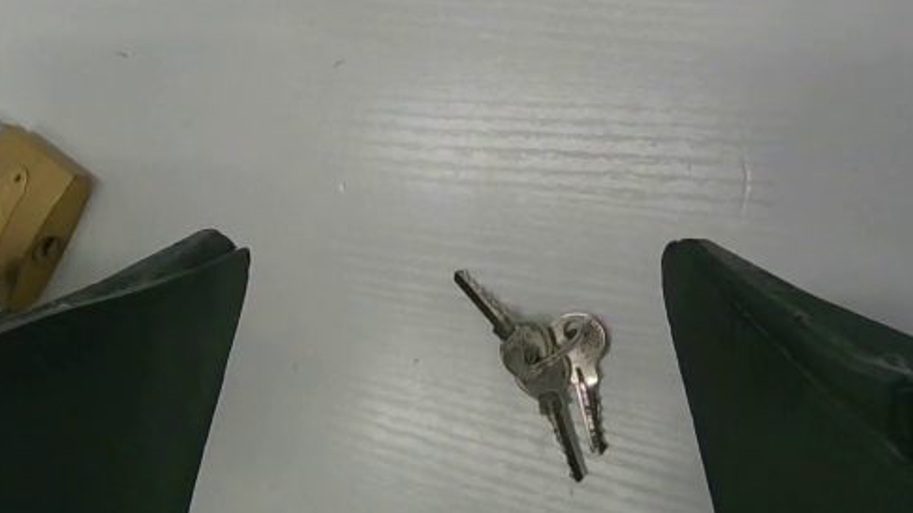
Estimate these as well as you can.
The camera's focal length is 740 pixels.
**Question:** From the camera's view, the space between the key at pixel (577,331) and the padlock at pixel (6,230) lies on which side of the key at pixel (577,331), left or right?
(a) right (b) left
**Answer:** b

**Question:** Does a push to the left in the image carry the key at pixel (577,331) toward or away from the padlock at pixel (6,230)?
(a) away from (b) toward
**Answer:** b

